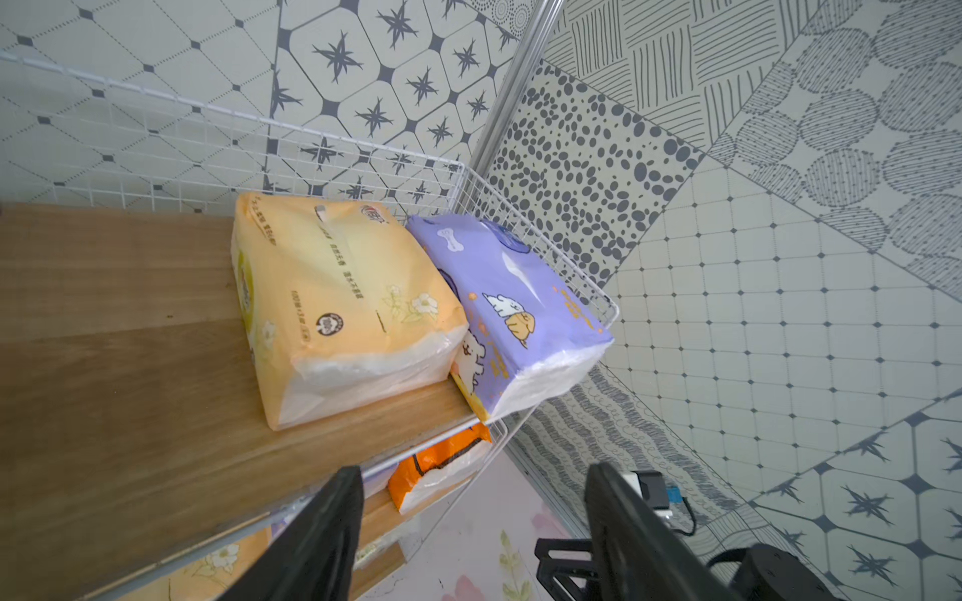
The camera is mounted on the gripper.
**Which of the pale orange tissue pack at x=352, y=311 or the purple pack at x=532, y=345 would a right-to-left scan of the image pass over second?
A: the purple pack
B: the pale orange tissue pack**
B

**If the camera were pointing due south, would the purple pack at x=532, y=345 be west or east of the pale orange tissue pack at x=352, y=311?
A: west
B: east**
A

